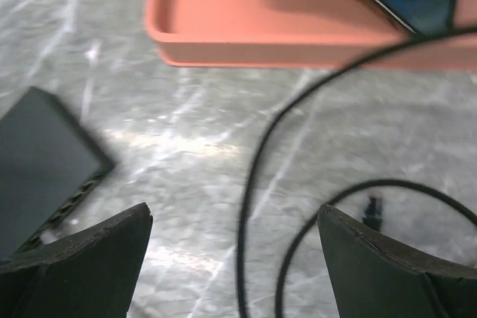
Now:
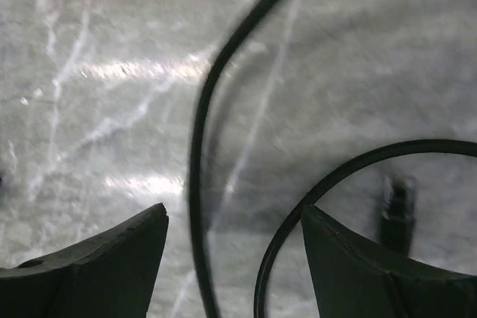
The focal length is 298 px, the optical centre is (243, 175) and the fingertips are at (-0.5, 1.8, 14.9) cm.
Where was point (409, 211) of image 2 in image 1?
[378, 212]
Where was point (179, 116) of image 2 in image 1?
[247, 141]
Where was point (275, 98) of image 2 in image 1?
[305, 140]
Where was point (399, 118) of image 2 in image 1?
[372, 160]
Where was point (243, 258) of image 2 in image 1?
[270, 239]
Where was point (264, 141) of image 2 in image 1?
[295, 163]
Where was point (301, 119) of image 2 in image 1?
[318, 153]
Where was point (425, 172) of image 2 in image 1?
[388, 193]
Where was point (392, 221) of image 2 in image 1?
[368, 218]
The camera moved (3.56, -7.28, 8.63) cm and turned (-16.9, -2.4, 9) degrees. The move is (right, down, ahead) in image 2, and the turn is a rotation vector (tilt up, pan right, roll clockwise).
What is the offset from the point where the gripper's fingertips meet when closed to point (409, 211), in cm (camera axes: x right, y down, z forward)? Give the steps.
Same point in image 1: (378, 212)
Lens distortion: small
Without the rotation = (378, 212) rotated by (16.9, 2.4, -9) degrees = (393, 100)
Disparity in y = 100 - 211 = -111 px
Pixels from centre = 100 - 175 = -75 px
Depth = (focal length * move down - pixels from centre * move ahead) / disparity = (298 * (-7.28) - (-75) * 8.63) / (-111) = (-2169.44 - (-647.25)) / (-111) = -1522.19 / (-111) = 13.7 cm
Right of the camera = (x - centre x) * depth / focal length = (409 - 243) * 13.7 / 298 = 7.6 cm
Down from the camera = (y - centre y) * depth / focal length = (211 - 175) * 13.7 / 298 = 1.7 cm
From the fingertips = (right, down, depth) - fingertips = (7.6, 1.7, 13.7) - (-0.5, 1.8, 14.9) = (8.1, -0.1, -1.2) cm
Is that point where the fingertips would close? no
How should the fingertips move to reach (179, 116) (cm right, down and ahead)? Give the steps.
Same point in image 1: (247, 141)
Lens distortion: small
Without the rotation = (247, 141) rotated by (16.9, 2.4, -9) degrees = (247, 45)
Disparity in y = 45 - 116 = -71 px
Pixels from centre = 45 - 175 = -130 px
Depth = (focal length * move down - pixels from centre * move ahead) / disparity = (298 * (-7.28) - (-130) * 8.63) / (-71) = (-2169.44 - (-1121.9)) / (-71) = -1047.54 / (-71) = 14.8 cm
Right of the camera = (x - centre x) * depth / focal length = (179 - 243) * 14.8 / 298 = -3.2 cm
Down from the camera = (y - centre y) * depth / focal length = (116 - 175) * 14.8 / 298 = -2.9 cm
From the fingertips = (right, down, depth) - fingertips = (-3.2, -2.9, 14.8) - (-0.5, 1.8, 14.9) = (-2.7, -4.7, -0.1) cm
Is that point where the fingertips would close? no
